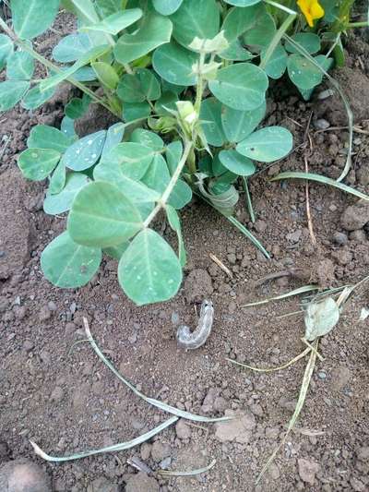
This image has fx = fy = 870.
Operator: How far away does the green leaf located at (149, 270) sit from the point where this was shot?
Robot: approximately 45.1 centimeters
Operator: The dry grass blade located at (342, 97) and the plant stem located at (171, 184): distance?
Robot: approximately 17.0 centimeters
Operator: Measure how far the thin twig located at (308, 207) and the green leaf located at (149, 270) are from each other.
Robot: approximately 16.8 centimeters
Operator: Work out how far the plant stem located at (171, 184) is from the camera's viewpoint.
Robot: approximately 47.1 centimeters
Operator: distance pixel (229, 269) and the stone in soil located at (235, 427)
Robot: approximately 10.4 centimeters
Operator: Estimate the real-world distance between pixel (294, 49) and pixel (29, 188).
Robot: approximately 20.6 centimeters
